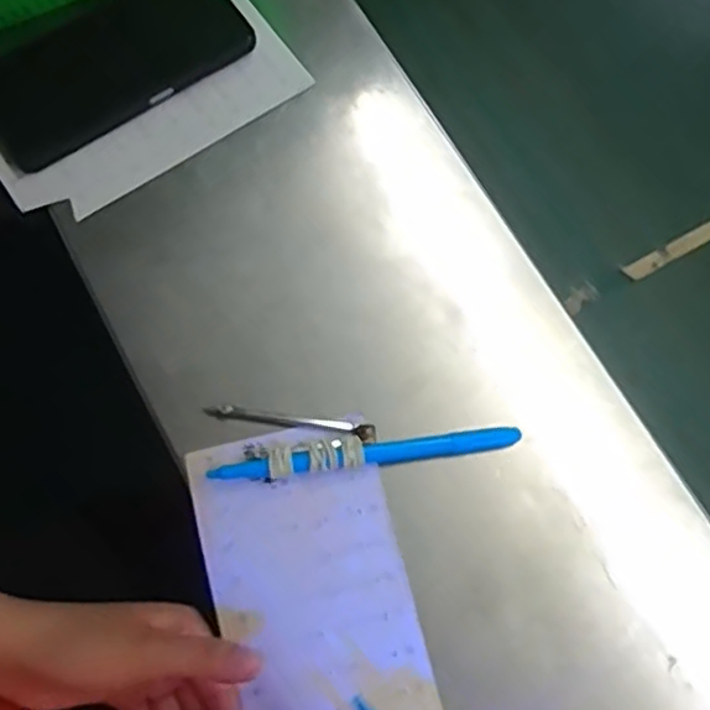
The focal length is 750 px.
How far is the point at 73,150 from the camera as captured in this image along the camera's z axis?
457mm

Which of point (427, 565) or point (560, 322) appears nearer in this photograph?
point (427, 565)

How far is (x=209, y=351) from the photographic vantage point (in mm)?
425

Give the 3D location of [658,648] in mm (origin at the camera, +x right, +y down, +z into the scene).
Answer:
(153, 148, 380)

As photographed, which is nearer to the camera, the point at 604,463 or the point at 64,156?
the point at 604,463

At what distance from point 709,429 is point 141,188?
0.379 metres

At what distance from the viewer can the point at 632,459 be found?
417 mm

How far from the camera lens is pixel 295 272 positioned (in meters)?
0.440

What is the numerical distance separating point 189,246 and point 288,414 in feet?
0.395

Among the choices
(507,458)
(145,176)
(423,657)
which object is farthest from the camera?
(145,176)

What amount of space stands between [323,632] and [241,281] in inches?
7.84

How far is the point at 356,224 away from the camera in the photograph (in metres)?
0.451

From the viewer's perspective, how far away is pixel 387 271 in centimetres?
44.1

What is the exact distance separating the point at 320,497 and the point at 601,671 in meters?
0.165

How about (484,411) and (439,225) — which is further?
(439,225)

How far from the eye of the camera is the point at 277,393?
0.416 metres

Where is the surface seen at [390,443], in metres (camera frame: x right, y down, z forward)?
(0.019, 0.047, 0.400)

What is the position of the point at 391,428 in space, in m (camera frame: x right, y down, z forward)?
(0.020, 0.040, 0.408)

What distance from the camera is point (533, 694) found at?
1.235 feet

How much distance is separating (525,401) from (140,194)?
258 millimetres

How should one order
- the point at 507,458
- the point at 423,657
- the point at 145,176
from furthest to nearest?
the point at 145,176
the point at 507,458
the point at 423,657

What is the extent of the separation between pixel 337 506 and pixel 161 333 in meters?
0.140

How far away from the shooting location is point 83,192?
0.450m
